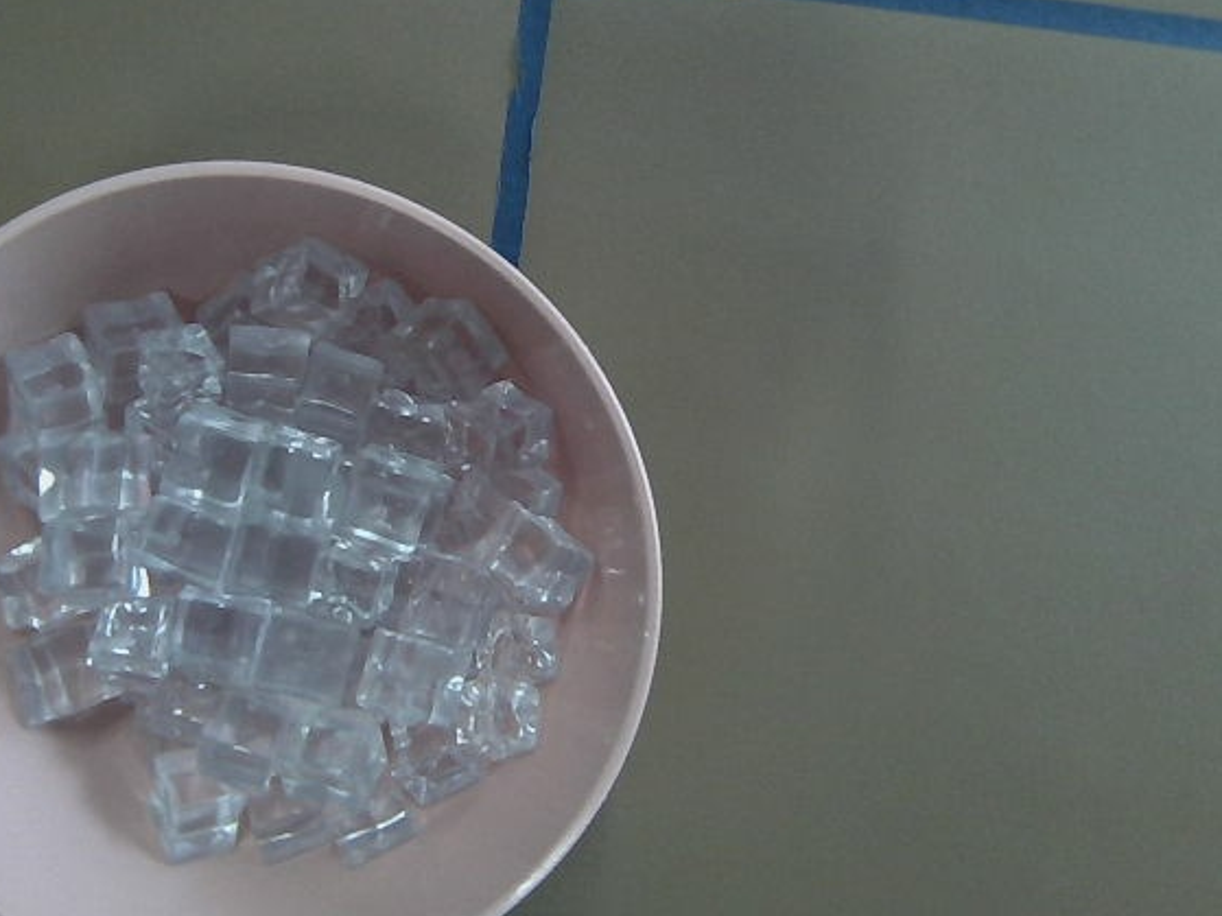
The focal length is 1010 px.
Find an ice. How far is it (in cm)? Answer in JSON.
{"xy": [57, 687], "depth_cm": 28.7}
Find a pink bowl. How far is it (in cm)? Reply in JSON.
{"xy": [29, 818], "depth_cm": 27.1}
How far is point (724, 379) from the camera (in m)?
0.332
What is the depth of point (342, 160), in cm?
33.0
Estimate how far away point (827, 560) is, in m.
0.335
